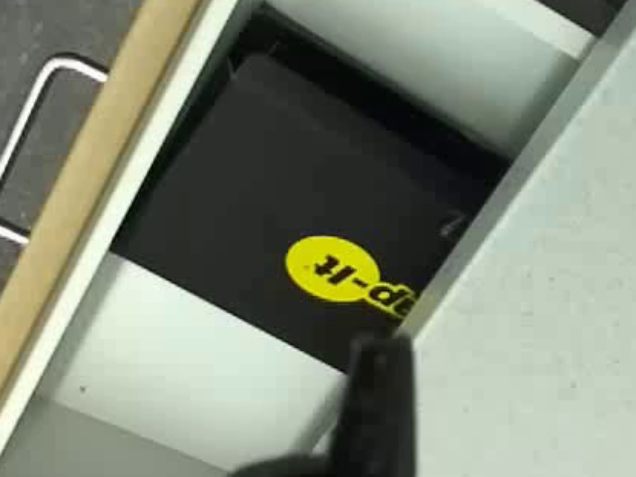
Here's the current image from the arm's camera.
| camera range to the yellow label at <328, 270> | 59.1 centimeters |
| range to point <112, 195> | 51.0 centimeters |
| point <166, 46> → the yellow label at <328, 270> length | 17.0 centimeters |
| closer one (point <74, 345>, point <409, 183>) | point <409, 183> |
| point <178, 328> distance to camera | 66.0 centimeters |
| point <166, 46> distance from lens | 46.6 centimeters |
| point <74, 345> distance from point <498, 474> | 27.3 centimeters |
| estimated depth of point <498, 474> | 50.8 centimeters |
